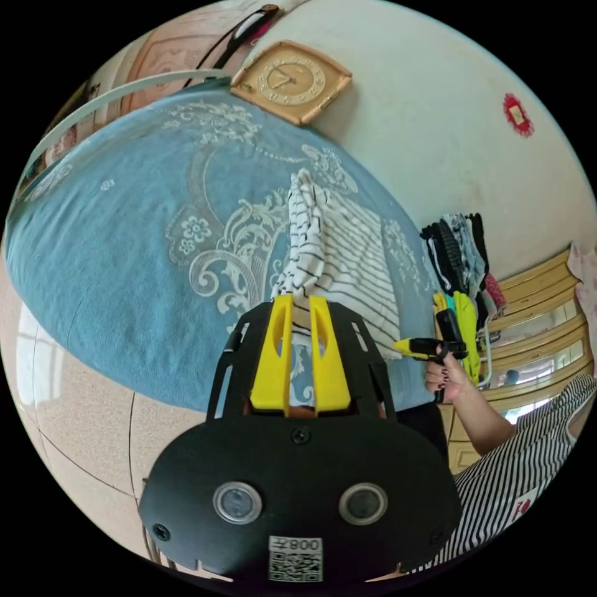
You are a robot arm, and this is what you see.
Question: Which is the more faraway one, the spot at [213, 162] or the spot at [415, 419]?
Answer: The spot at [415, 419].

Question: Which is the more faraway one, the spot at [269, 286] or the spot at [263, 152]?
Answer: The spot at [263, 152].

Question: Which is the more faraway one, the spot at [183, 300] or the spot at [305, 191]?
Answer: The spot at [305, 191].

